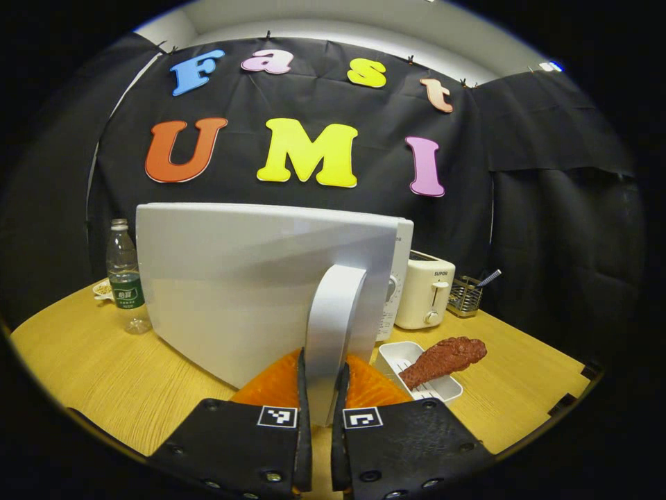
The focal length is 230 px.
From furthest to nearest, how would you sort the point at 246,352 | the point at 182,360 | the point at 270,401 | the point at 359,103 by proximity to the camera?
the point at 359,103 → the point at 182,360 → the point at 246,352 → the point at 270,401

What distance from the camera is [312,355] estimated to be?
0.347 feet

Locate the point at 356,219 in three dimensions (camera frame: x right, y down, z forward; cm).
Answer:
(1.4, -2.0, 12.3)

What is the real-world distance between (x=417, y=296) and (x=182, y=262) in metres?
0.386

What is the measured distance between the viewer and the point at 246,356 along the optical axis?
0.155 meters

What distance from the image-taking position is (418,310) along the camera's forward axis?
40.1 centimetres

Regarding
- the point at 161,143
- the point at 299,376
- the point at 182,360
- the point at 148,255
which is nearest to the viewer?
the point at 299,376

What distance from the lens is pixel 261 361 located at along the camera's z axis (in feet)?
0.490

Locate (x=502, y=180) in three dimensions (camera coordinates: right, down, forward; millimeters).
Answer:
(809, -377, 775)

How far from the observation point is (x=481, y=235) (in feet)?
2.749

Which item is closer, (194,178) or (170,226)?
(170,226)

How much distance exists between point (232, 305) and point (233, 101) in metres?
0.888

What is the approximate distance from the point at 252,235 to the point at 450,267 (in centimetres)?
39.0

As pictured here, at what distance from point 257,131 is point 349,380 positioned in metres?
0.834

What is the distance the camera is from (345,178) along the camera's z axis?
29.96 inches

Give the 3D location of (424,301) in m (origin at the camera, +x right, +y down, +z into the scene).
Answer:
(0.180, 0.114, 0.396)

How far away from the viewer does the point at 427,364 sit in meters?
0.233

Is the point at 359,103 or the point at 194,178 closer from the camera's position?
the point at 194,178

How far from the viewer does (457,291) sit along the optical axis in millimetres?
482

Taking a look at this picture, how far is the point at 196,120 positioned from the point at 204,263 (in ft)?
2.642

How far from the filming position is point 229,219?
5.59 inches

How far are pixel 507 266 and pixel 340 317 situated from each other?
1021mm

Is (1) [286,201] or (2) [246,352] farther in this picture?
(1) [286,201]
